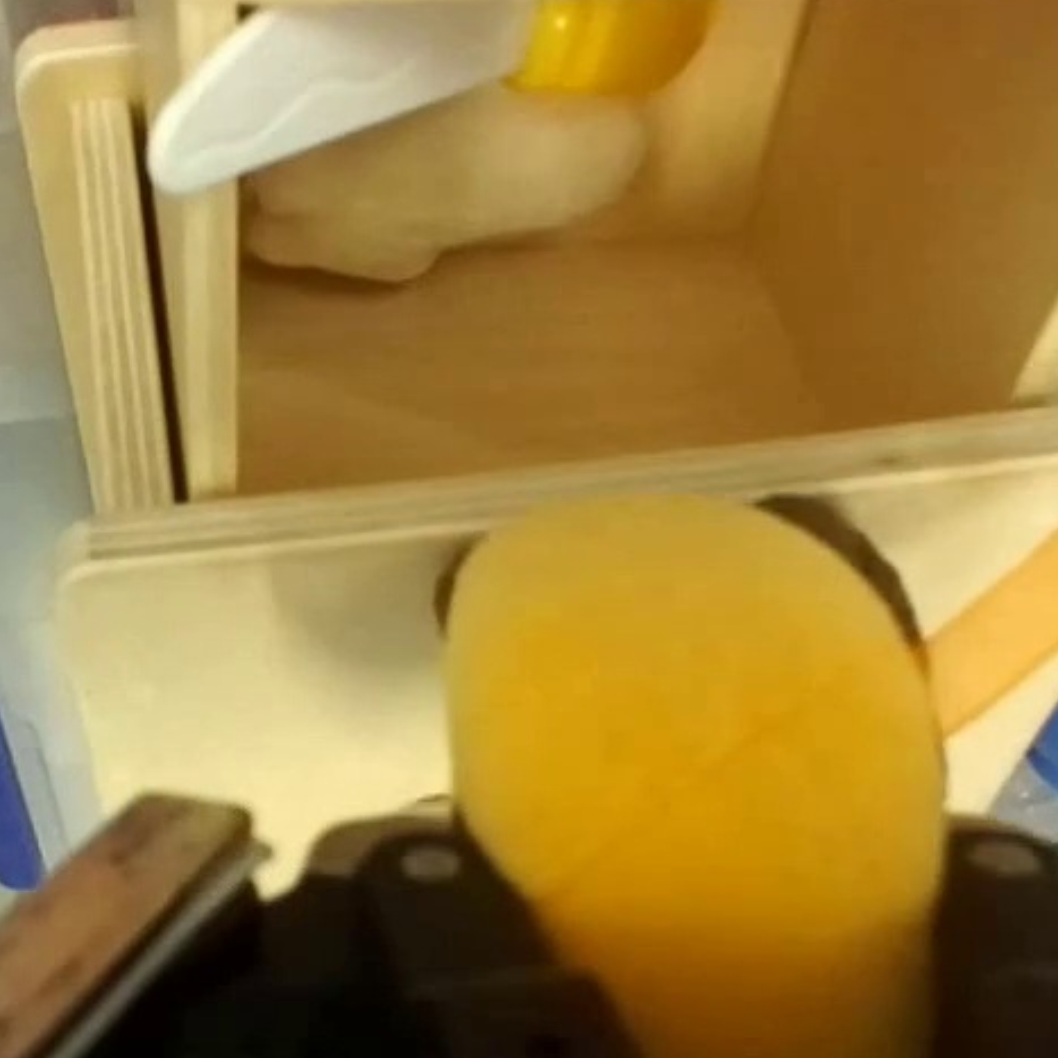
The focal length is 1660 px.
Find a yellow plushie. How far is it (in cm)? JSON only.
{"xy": [701, 775], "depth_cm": 13.0}
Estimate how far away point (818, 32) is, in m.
0.271
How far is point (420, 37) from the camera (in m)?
0.178
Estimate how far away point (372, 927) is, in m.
0.121
